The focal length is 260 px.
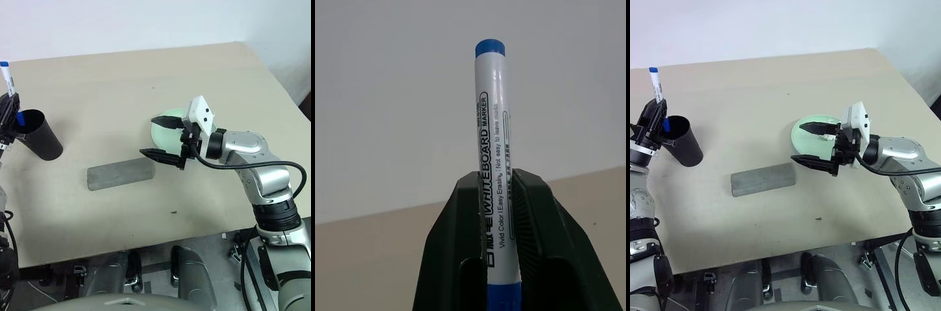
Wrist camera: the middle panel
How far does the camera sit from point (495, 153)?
91 mm

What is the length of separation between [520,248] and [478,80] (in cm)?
6.2

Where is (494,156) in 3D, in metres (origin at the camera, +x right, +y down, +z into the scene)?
(0.009, 0.000, 0.091)

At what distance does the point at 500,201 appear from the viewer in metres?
0.088

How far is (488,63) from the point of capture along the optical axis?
9.6 centimetres

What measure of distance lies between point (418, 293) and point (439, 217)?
20 mm

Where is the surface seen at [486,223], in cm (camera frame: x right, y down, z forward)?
(0.6, 2.3, 8.7)

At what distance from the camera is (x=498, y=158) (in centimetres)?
9.1

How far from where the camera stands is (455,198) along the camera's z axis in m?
0.074

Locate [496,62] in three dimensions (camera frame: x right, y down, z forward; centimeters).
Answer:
(1.0, -3.5, 9.7)

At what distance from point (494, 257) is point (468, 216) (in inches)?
1.05

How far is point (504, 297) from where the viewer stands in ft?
0.270

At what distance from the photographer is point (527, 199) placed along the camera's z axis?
71mm

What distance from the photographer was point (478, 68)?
98mm

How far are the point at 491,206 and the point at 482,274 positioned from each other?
0.031m

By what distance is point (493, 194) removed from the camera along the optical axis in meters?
0.088
